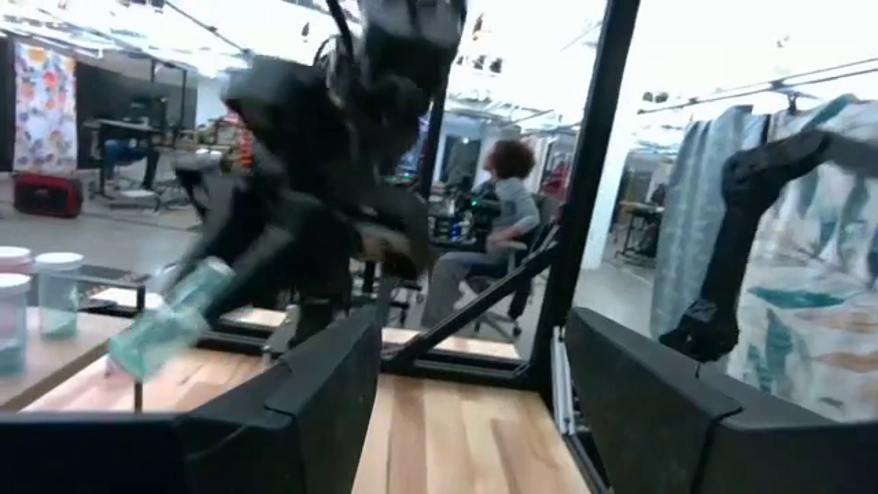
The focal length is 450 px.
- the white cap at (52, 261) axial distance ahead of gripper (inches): 8
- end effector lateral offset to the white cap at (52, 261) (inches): left 12
